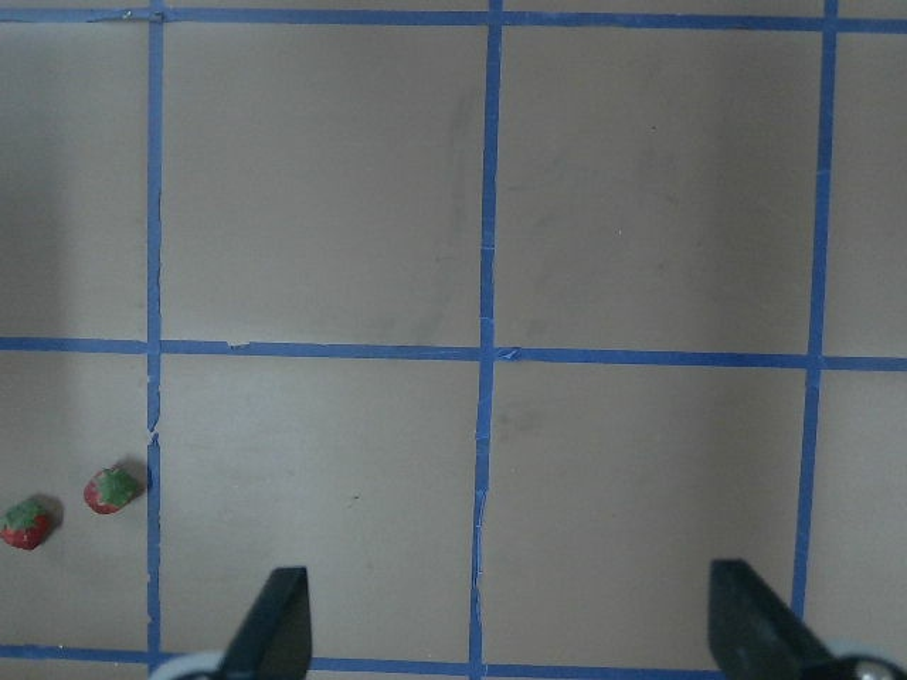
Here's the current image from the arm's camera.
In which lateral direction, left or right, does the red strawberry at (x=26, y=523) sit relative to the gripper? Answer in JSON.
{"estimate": "left"}
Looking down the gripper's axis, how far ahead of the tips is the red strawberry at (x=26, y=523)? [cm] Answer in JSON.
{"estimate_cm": 29.3}
